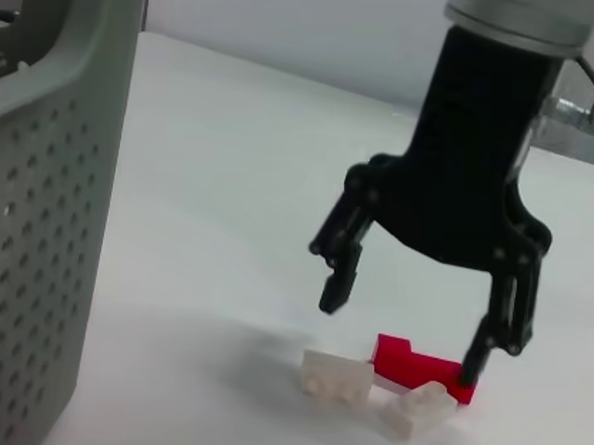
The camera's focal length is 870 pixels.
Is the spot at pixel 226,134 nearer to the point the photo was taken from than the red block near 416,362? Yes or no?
No
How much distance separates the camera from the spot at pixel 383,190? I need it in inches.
The depth is 14 in.
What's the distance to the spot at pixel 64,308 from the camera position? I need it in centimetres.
Estimated at 29 cm.
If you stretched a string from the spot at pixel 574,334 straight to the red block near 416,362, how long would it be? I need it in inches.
~5 in
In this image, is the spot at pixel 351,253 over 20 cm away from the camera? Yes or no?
Yes
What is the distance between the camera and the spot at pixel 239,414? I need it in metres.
0.36 m from the camera.
